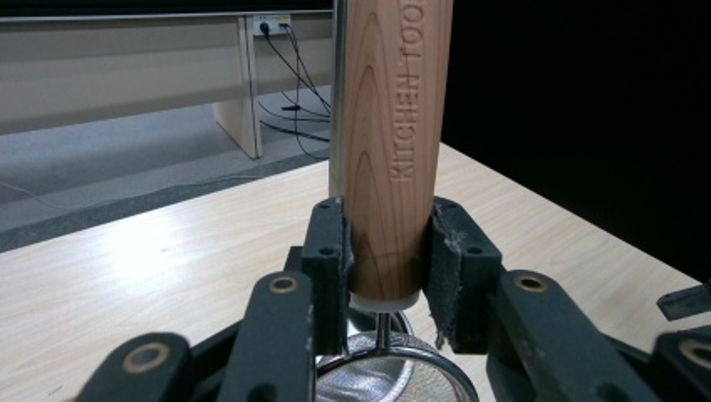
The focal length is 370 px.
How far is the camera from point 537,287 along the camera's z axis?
0.238ft

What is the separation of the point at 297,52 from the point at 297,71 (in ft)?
0.280

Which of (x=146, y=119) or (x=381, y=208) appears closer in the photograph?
(x=381, y=208)

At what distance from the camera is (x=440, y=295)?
8.9 cm

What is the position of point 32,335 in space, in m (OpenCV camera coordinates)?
(-0.282, 0.117, 0.315)

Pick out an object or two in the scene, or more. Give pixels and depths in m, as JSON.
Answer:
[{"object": "handle", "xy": [394, 151], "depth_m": 0.087}]

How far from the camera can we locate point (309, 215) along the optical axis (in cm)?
49.0

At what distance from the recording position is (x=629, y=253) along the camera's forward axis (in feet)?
1.583

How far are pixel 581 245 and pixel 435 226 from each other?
49.1cm

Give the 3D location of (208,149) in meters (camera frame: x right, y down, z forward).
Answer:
(-0.781, -0.274, 1.929)

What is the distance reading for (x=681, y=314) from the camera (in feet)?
1.051

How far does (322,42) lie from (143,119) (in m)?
1.204

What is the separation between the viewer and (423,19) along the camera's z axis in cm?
8.0

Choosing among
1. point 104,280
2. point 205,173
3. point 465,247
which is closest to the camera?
point 465,247

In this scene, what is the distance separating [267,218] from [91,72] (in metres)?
1.259

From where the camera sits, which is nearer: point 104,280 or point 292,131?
point 104,280

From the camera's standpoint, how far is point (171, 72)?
1.445 m

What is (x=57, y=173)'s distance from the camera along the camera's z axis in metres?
1.637
